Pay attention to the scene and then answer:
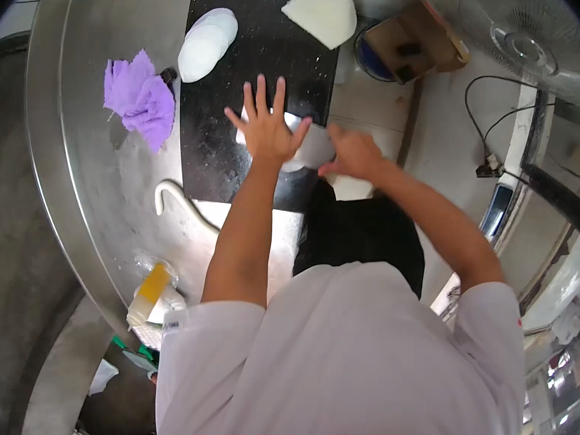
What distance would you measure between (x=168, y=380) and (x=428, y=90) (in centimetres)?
124.6

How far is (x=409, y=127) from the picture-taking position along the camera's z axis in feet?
3.47

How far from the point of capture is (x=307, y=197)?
0.54 m

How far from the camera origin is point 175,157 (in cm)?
48.4

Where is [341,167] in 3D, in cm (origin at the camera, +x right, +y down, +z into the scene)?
(9.6, -9.3, 42.0)

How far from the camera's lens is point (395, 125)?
1.08 meters

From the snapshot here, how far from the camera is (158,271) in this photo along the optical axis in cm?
69.6

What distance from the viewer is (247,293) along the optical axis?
0.24 m

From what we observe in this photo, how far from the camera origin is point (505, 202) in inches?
18.23

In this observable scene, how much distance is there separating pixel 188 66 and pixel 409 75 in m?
0.88

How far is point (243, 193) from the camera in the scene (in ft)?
1.09

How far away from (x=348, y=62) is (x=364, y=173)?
0.96 m

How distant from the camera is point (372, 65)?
2.739ft

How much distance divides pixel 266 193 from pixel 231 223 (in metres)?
0.09

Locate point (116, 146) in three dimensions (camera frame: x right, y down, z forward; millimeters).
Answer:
(-482, -204, 492)

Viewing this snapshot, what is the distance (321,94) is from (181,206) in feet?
1.44

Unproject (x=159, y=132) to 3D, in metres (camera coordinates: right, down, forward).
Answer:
(-0.313, -0.207, 0.465)
